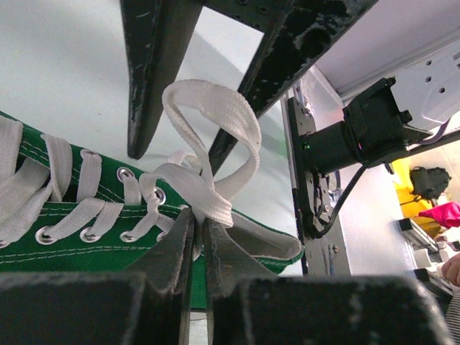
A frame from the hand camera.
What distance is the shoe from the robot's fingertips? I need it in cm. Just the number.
7.6
